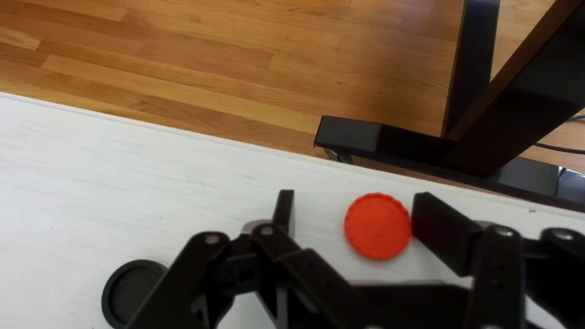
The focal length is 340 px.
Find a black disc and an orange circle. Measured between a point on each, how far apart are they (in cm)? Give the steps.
Black disc: pixel (135, 278), depth ≈ 15.5 cm
Orange circle: pixel (378, 231), depth ≈ 15.9 cm
Offset across the image ≈ 11.6 cm
Depth offset = 15.9 − 15.5 = 0.4 cm
Total distance = √(offset across the image² + depth offset²) = √(11.6² + 0.4²) = 11.6 cm
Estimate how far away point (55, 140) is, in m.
0.190
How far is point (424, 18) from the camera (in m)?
1.044
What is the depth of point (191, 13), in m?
1.085
